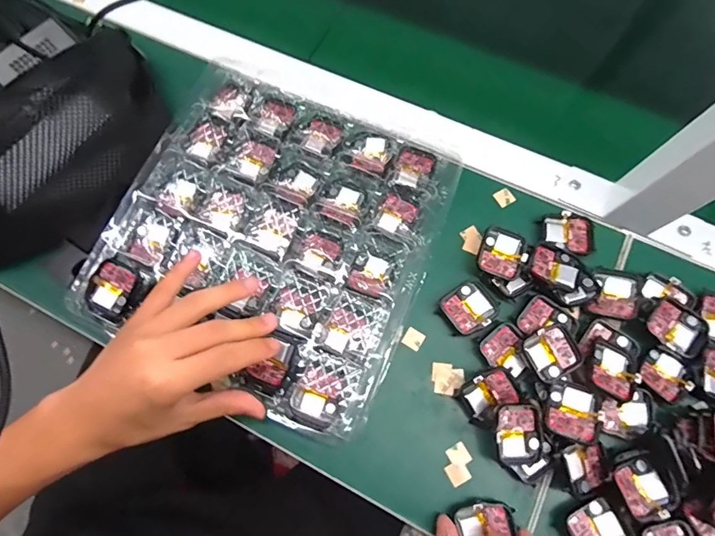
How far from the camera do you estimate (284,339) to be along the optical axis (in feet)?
1.058

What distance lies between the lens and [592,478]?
32.2cm

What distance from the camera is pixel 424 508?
32.0 centimetres

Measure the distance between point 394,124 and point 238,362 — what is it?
268 millimetres

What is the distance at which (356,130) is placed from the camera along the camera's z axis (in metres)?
0.397

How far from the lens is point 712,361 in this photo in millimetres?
353

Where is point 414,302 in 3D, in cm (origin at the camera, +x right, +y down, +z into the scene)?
(4.8, 3.0, 36.6)

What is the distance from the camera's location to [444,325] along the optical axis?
1.182 ft

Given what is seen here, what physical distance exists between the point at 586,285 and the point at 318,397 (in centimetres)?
24.0

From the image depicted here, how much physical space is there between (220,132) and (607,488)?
17.00 inches

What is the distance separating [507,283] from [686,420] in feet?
0.528

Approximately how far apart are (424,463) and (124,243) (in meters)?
0.314

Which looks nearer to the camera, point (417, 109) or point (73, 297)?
point (73, 297)

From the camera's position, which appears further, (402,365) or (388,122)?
(388,122)

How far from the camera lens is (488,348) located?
348 mm

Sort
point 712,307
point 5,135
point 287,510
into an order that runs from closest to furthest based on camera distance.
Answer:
1. point 5,135
2. point 712,307
3. point 287,510

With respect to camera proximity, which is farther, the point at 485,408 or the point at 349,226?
the point at 349,226

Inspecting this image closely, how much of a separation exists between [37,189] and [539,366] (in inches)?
17.06

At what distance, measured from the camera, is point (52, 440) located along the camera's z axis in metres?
0.266

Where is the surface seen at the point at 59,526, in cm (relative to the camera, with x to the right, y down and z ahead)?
(-32.9, 28.5, 43.5)

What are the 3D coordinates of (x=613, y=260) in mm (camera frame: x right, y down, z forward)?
(220, -6, 381)

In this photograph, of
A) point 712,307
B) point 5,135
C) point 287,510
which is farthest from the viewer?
point 287,510

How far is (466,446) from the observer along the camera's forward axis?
0.336m
